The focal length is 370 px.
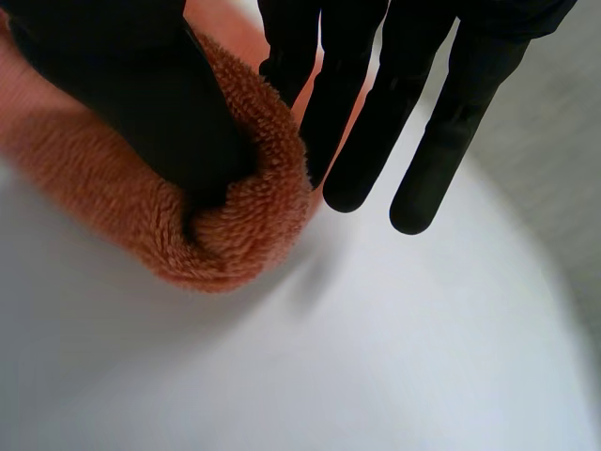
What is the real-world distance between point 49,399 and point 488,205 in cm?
51.1

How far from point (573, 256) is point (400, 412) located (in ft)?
1.951

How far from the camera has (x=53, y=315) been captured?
99mm

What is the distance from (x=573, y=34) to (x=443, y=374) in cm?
54.3

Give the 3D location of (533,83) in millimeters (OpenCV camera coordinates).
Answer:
(350, -206, 543)

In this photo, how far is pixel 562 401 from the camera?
0.947ft

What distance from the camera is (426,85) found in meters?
0.608

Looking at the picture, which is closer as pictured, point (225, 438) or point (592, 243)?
point (225, 438)

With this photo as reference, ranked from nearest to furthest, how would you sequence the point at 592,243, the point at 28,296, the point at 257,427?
the point at 28,296
the point at 257,427
the point at 592,243

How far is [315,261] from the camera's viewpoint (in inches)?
7.30

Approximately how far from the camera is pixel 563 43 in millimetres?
512

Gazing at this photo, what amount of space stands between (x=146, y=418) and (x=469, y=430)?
6.64 inches

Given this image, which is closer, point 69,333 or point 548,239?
point 69,333

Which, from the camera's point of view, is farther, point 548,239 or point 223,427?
point 548,239

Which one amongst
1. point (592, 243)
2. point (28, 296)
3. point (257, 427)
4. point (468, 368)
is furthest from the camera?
point (592, 243)

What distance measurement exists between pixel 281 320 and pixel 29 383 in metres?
0.085

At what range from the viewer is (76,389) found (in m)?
0.093

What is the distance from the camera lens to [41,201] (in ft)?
0.369

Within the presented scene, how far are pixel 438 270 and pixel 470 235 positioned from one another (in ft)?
0.382

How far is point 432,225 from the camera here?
0.311 m

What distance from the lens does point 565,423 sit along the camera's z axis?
0.271 m

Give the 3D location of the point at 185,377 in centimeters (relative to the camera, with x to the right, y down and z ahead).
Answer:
(-3.4, 4.7, 11.3)

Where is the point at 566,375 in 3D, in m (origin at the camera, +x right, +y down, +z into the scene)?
(0.240, 0.136, 0.327)
